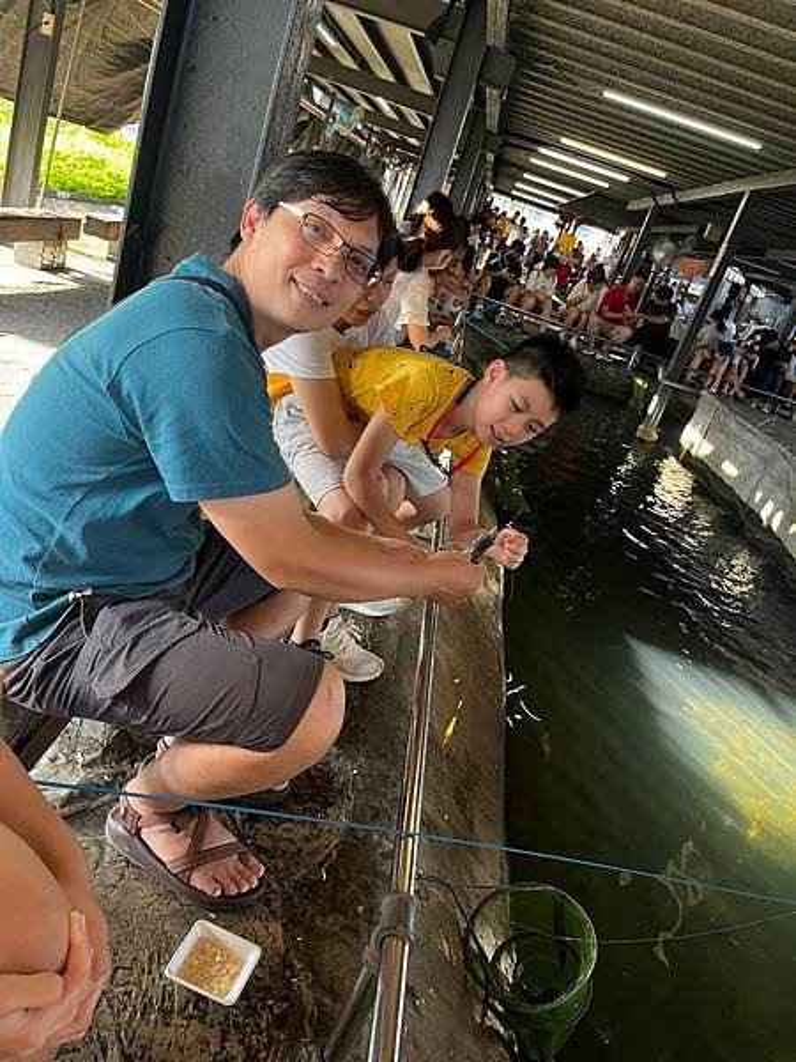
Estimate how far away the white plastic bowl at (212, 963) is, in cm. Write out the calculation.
Opposite edges: (178, 946), (249, 980)
Real span ≈ 17.7 cm
Span in pixels = √((249 − 178)² + (980 − 946)²) = 79 px
Focal length ≈ 780 px
Depth = focal length × real span ÷ span in pixels = 780 × 17.7 ÷ 79 = 174.8 cm
